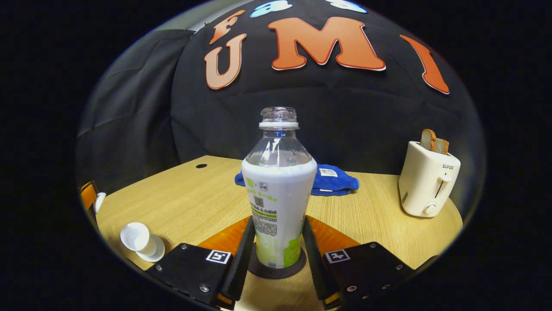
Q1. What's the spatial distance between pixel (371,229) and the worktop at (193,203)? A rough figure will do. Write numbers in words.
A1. Three hundred ninety millimetres.

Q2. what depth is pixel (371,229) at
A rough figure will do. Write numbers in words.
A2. One hundred seventy-one millimetres.

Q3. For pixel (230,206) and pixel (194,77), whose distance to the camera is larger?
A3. Pixel (194,77).

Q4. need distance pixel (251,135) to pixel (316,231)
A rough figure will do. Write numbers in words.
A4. Four hundred fifty-nine millimetres.

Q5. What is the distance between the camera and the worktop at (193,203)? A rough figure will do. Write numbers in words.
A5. Two hundred seventy-nine millimetres.

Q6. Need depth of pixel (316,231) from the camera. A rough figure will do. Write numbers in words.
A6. One hundred four millimetres.

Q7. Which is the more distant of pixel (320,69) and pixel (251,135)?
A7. Pixel (251,135).

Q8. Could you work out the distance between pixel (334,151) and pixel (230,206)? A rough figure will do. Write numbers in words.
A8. Three hundred thirty-seven millimetres.

